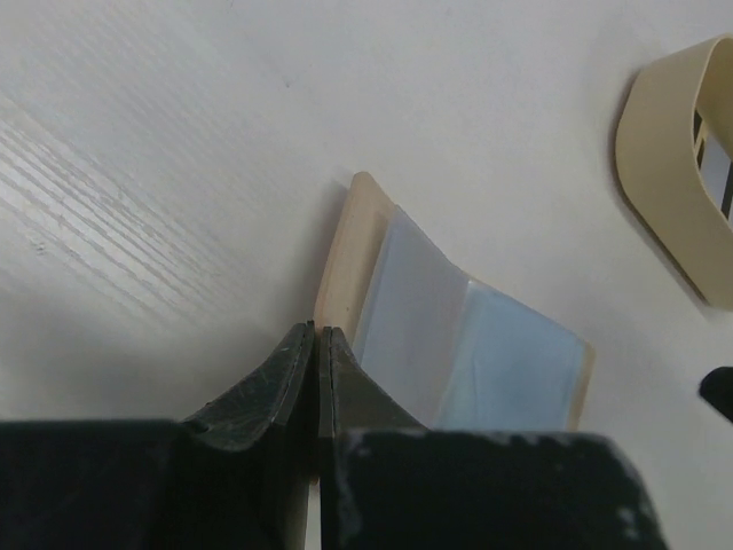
depth of the oval tan rimmed tray at pixel <653, 149>
Round it.
Roughly 27 cm.
the depth at point <21, 215>? Round it.
Roughly 13 cm.
Point <33, 338> vs point <590, 167>, which is nearer the lens?
Point <33, 338>.
Which object has the greater depth, point <239, 320> or point <606, 276>?
Point <606, 276>.
